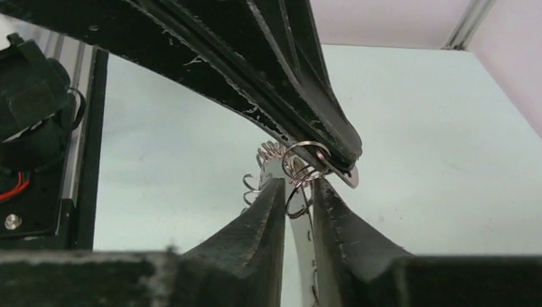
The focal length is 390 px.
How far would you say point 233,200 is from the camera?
1.530 feet

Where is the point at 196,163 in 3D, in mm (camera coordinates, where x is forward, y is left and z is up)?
(492, 91, -13)

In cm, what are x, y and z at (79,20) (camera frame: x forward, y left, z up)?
(10.0, 4.8, 3.3)

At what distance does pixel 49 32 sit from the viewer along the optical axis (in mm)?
589

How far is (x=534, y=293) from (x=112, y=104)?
556mm

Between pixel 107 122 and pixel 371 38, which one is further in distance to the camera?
pixel 371 38

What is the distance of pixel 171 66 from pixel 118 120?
43.2 centimetres

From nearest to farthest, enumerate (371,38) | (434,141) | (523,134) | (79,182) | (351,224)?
(351,224), (79,182), (434,141), (523,134), (371,38)

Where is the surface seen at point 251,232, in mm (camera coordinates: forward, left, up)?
(91, 4, -18)

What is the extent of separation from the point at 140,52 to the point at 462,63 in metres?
0.778

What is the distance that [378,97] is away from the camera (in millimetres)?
634

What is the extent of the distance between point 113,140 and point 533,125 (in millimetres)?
690

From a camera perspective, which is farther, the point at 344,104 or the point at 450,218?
the point at 344,104

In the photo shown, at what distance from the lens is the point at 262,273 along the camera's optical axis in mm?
67

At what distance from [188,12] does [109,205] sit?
1.242 ft

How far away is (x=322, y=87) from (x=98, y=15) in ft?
0.253

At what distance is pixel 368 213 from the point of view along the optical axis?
1.596 feet

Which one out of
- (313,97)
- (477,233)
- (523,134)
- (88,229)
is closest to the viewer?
(313,97)

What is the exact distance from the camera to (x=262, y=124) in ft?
0.427

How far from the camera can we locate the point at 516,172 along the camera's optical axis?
1.900 ft

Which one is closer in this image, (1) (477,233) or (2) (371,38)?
(1) (477,233)

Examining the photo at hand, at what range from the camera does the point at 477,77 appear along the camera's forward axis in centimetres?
72.5

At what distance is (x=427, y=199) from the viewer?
51.6cm
